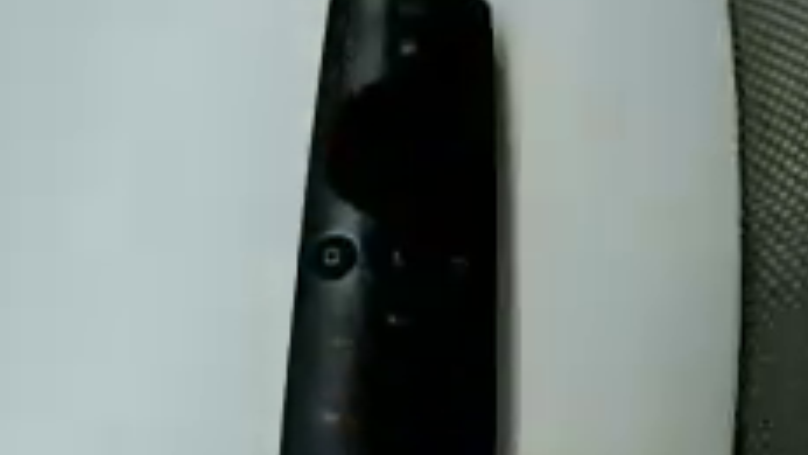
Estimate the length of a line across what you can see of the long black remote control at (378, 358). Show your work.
Real span ≈ 3.5 cm
Endpoints: (292, 358), (494, 358)
Span in pixels = 494 - 292 = 202 px
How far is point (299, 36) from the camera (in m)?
0.177
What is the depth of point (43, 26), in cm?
18.1
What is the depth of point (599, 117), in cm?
16.7
